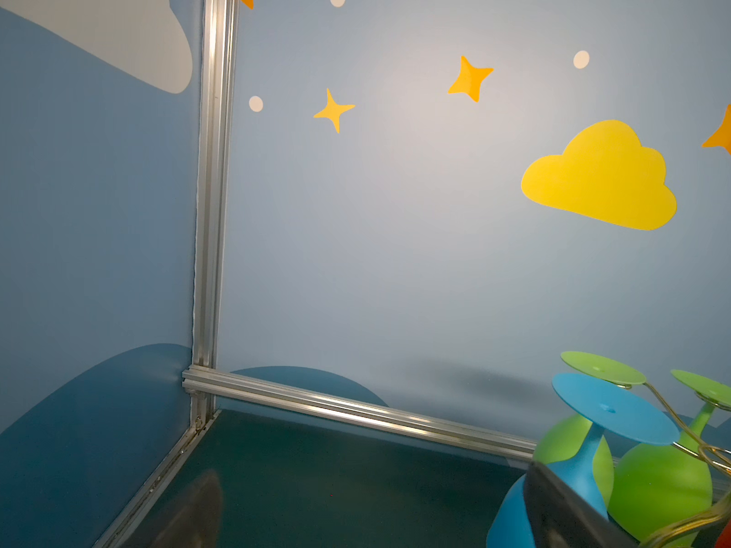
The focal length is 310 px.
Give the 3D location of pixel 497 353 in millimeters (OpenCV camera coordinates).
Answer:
(246, 140, 560)

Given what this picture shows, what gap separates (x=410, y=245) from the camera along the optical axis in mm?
522

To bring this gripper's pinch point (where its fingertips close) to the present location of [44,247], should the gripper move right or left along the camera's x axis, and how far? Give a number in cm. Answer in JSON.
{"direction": "left", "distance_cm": 29.4}

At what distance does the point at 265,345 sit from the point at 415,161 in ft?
1.310

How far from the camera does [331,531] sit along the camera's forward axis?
0.413 meters

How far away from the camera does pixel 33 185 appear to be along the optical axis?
0.904ft

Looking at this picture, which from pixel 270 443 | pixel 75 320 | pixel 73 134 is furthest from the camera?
pixel 270 443

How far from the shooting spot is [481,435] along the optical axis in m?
0.552

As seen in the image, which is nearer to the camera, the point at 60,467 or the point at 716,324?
the point at 60,467

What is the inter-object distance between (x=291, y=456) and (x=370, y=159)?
47.9 centimetres

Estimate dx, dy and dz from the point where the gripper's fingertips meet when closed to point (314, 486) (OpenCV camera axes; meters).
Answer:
(-0.083, 0.259, 0.381)

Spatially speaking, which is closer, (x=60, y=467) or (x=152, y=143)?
(x=60, y=467)

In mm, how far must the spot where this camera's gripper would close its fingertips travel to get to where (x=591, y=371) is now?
310

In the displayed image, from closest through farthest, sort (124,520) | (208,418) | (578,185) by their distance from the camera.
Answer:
(124,520) → (578,185) → (208,418)

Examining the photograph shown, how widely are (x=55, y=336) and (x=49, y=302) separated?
1.31 inches

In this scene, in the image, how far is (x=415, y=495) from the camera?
48.9 centimetres

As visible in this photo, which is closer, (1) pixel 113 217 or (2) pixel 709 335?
(1) pixel 113 217

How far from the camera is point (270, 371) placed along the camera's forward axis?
58.6cm

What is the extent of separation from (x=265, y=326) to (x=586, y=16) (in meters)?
0.649

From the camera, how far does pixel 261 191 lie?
51.6 centimetres

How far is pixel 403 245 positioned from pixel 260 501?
42.8 centimetres

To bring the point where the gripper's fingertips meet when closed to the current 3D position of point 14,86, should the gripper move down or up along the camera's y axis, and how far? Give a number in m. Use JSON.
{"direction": "up", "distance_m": 0.195}

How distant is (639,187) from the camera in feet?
1.604

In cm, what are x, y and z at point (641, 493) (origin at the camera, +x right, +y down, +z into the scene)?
(30.1, 22.2, 31.0)

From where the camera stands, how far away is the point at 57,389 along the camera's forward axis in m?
0.312

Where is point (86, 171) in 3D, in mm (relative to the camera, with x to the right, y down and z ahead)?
(-278, -94, 322)

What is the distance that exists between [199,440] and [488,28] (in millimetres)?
736
